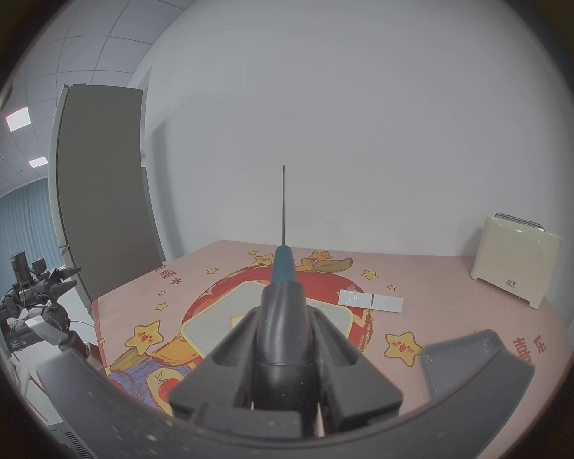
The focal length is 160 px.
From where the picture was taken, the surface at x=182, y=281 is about 15.1 inches away.
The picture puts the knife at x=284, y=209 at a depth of 21.2 inches.
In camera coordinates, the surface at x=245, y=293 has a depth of 12.8 inches.
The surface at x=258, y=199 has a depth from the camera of 23.0 inches.
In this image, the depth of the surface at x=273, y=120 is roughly 18.6 inches.
